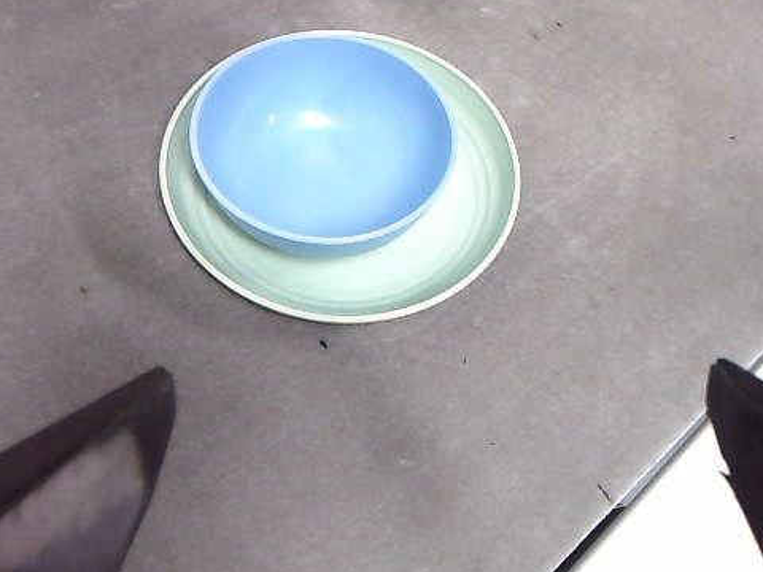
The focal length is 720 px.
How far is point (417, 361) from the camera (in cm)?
37.9
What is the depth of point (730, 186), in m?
0.475
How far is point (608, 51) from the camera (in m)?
0.523
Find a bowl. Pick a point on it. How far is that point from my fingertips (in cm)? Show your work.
Where the fingertips would meet: at (450, 383), depth ≈ 12.3 cm
Bowl: at (320, 137), depth ≈ 43.5 cm
Forward = object depth − fingertip depth = 43.5 − 12.3 = 31.2 cm
Right of the fingertips ≈ -7.6 cm
Down from the fingertips ≈ -7.4 cm
Distance = √(forward² + right² + down²) = √(31.2² + (-7.6)² + (-7.4)²) = 33.0 cm
